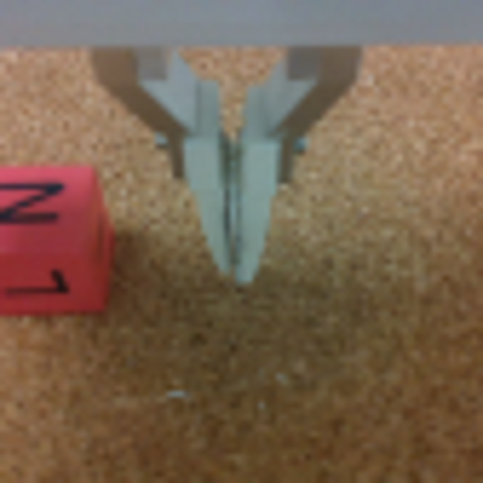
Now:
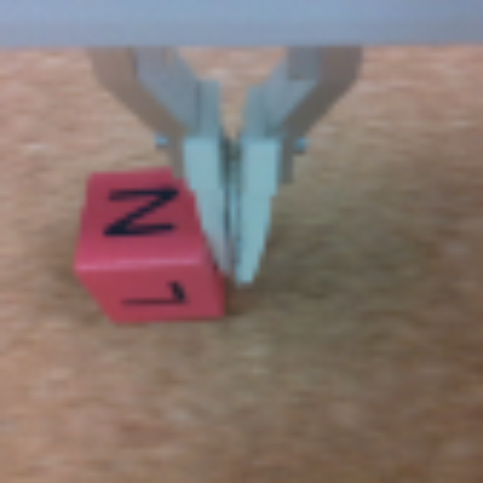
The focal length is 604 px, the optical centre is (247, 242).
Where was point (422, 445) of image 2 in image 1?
out of view
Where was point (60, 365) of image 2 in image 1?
out of view
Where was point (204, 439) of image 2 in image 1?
out of view
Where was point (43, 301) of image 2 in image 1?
out of view
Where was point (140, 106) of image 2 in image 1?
moved
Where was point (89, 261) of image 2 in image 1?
out of view
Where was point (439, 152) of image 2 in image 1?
out of view
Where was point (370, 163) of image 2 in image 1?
out of view
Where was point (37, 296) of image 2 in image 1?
out of view
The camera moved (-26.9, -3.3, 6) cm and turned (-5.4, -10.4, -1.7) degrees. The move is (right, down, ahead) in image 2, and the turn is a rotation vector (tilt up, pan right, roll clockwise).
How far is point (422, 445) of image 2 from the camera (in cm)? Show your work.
Match in image 1: out of view, so can't triangulate
Depth by eye ≈ 16.0 cm
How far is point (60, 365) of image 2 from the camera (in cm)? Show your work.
Match in image 1: out of view, so can't triangulate
Depth by eye ≈ 18.3 cm
